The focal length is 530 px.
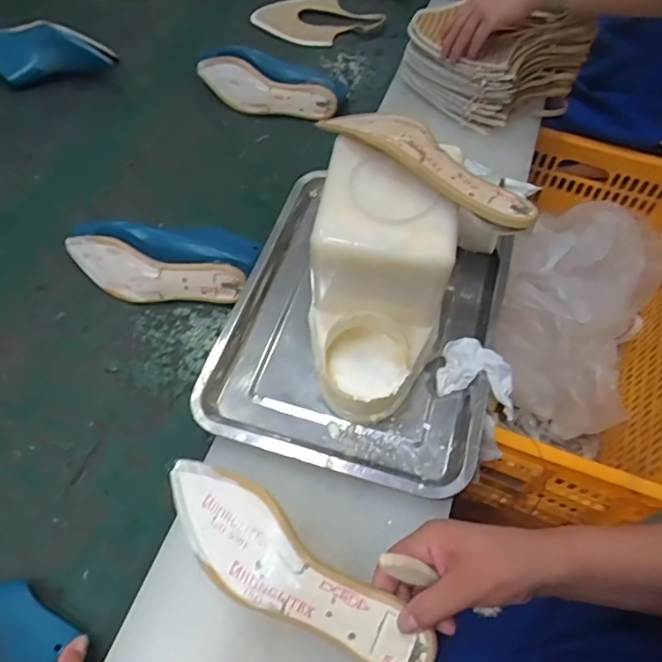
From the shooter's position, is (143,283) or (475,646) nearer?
(475,646)

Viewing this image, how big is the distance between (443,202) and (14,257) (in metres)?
0.602

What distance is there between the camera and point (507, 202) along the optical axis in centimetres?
46.8

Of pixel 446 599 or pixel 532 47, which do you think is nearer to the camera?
pixel 446 599

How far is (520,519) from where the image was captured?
3.028 ft

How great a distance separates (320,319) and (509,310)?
481 mm

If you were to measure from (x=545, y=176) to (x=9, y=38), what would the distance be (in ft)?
3.269

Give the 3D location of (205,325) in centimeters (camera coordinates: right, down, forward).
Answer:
(-15.9, -0.7, 68.1)

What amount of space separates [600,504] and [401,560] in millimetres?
486

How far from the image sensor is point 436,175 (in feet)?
1.558

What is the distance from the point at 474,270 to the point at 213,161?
0.451m

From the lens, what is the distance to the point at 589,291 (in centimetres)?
101.7

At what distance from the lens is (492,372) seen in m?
0.558

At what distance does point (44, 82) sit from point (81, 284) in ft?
1.559

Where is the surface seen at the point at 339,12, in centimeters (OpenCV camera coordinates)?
(1.8, -65.2, 108.6)

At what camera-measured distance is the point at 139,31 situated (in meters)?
1.046

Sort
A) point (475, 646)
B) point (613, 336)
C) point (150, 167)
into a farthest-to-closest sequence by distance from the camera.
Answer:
point (613, 336) > point (150, 167) > point (475, 646)

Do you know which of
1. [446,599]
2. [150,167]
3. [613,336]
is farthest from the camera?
[613,336]

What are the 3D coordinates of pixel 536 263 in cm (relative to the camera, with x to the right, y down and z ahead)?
(35.7, -11.7, 91.8)

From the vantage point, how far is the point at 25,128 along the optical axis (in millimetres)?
886

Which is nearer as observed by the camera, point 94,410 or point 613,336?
point 94,410

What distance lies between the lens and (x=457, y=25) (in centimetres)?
73.8

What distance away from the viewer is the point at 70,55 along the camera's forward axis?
93.1 centimetres
